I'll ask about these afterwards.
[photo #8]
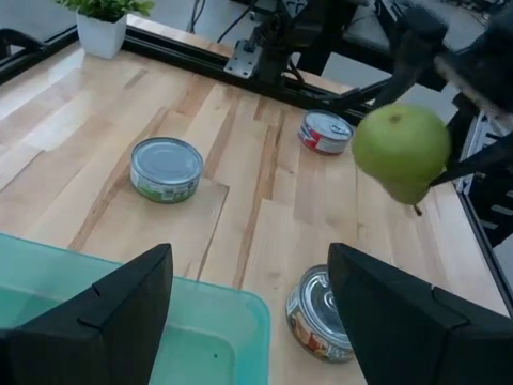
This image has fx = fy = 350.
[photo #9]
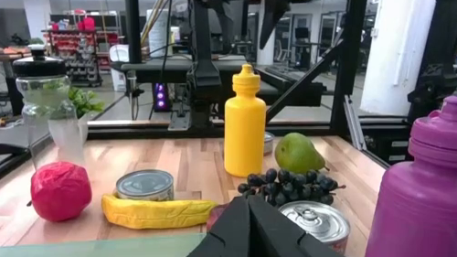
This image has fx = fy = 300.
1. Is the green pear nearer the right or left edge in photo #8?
Right
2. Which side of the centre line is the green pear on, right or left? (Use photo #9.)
Right
